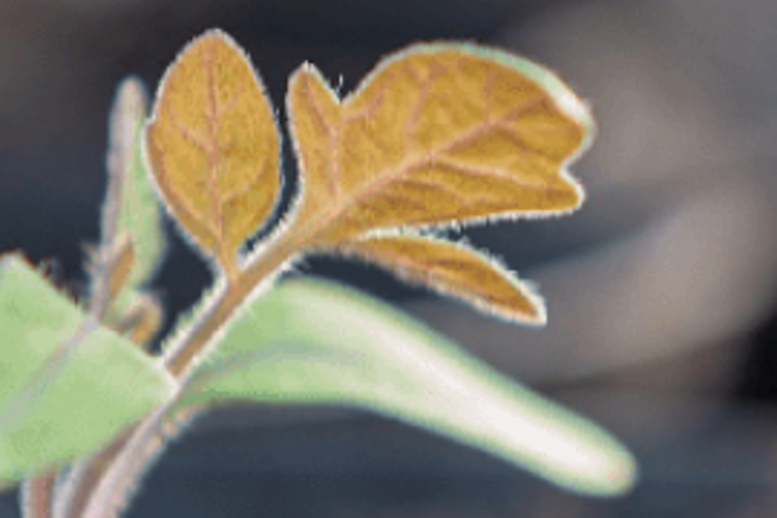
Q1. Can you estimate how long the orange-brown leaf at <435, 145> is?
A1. 1.6 cm

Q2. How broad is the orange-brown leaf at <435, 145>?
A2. 1.0 cm

